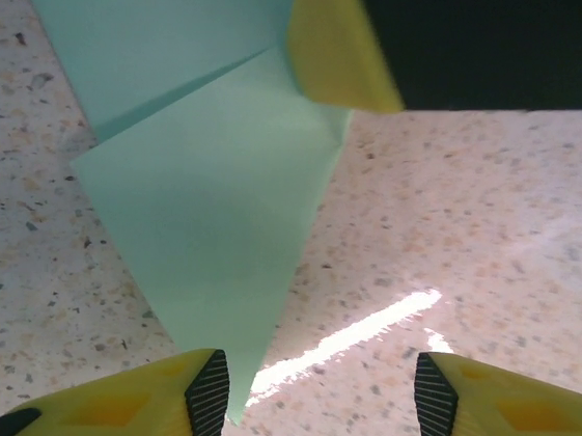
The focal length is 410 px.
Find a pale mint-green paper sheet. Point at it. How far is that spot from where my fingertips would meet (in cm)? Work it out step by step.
Where the fingertips would meet: at (321, 370), depth ≈ 9.3 cm
Pale mint-green paper sheet: at (204, 181), depth ≈ 12.7 cm
Forward = object depth - fingertip depth = 12.7 - 9.3 = 3.4 cm
Right of the fingertips ≈ -3.6 cm
Down from the fingertips ≈ -4.7 cm
Total distance = √(forward² + right² + down²) = √(3.4² + (-3.6)² + (-4.7)²) = 6.8 cm
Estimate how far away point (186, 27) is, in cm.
12.3
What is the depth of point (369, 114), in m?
0.139
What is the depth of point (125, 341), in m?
0.123
